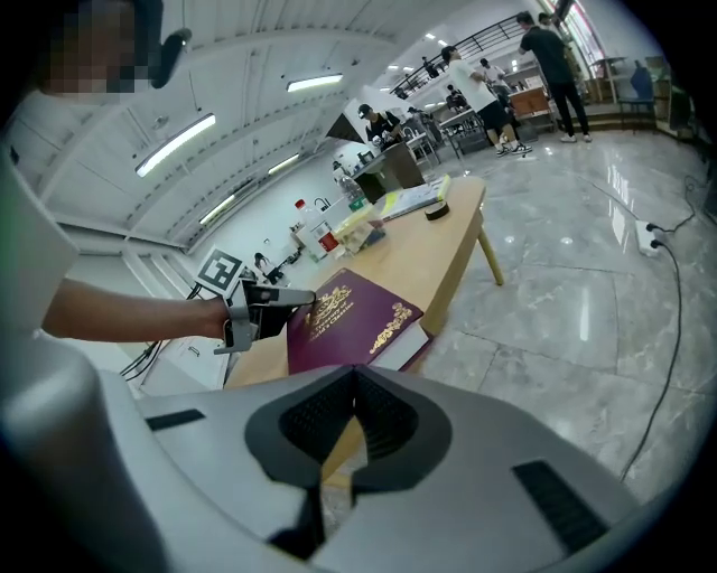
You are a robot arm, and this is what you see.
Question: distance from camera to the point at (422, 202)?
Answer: 43.2cm

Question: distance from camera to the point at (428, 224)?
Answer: 34.5cm

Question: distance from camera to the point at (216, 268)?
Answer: 19.9cm

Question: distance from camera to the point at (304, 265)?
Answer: 328.7cm

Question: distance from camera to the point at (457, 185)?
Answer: 41.4cm

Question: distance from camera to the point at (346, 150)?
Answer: 467.4cm

